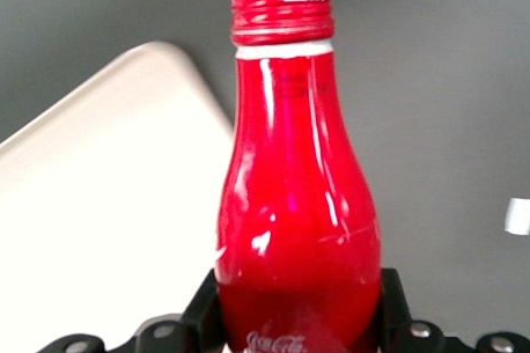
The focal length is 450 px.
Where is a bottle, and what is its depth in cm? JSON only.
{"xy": [299, 232], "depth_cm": 11.6}
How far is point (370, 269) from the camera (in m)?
0.13
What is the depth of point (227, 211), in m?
0.12
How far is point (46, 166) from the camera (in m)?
0.40
